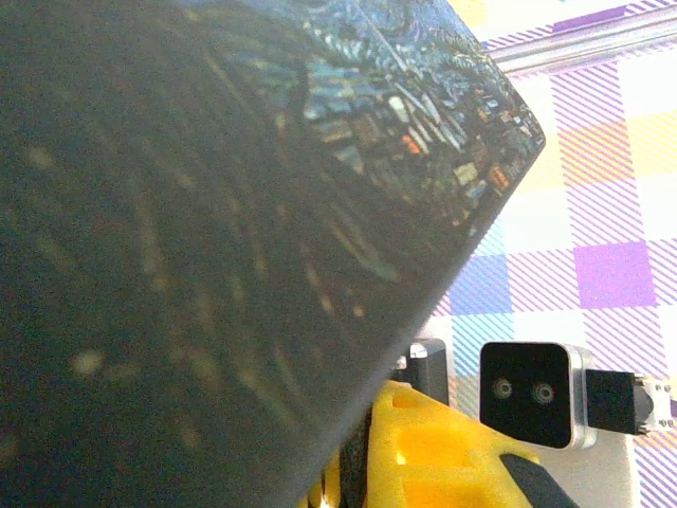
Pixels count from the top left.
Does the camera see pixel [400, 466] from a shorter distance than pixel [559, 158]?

yes

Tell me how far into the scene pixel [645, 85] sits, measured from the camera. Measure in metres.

Approximately 0.576 meters.

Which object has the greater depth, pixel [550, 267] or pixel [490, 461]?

Pixel [550, 267], it's more distant.

